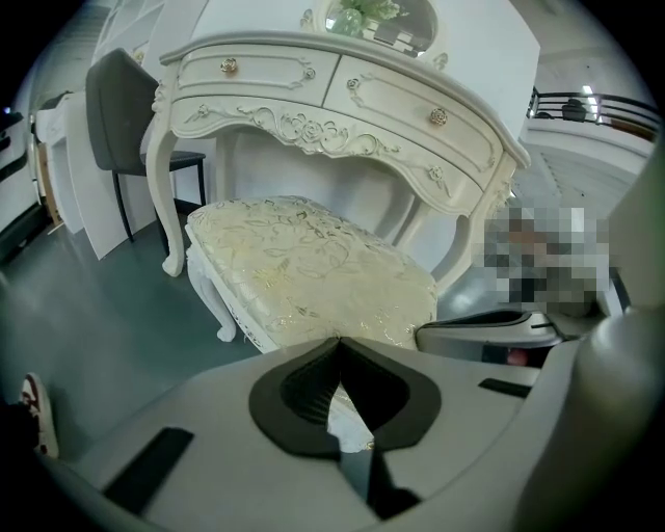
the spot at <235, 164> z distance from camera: 61.8 cm
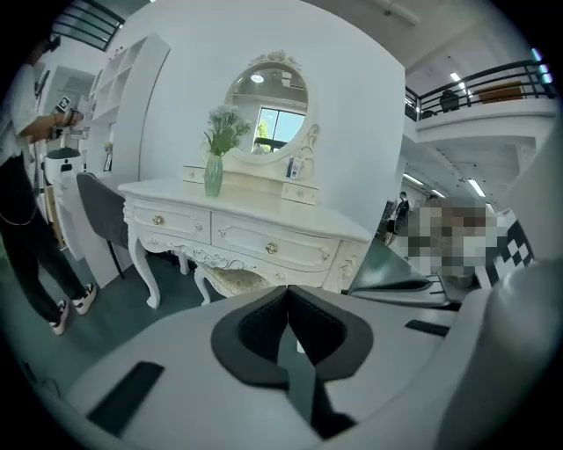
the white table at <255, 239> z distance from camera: 38.9 cm
